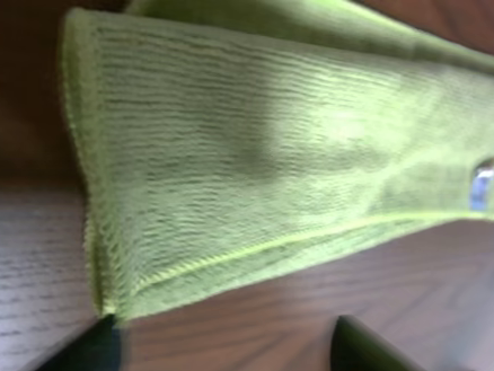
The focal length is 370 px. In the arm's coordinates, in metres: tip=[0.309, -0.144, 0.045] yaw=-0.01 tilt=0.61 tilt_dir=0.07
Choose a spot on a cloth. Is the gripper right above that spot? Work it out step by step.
Cloth: at (279, 151)
Going straight down, the gripper lands at: (157, 268)
Offset right in the picture ≈ 0.057 m
Offset up in the picture ≈ 0.031 m
Picture right, in the arm's axes = (cos(yaw), sin(yaw)) = (cos(-0.01), sin(-0.01)) = (1.000, -0.010)
Picture up, in the arm's axes = (-sin(yaw), cos(yaw)) = (0.010, 1.000)
Move = offset right · picture right + offset up · picture up = 0.057 · (1.000, -0.010) + 0.031 · (0.010, 1.000) = (0.057, 0.030) m
New position = tip + move = (0.309, -0.144) + (0.057, 0.030) = (0.366, -0.114) m
Distance to move = √(0.057² + 0.030²) = 0.064 m
Lined up (within 0.02 m)? 0.064 ≥ 0.02, so no
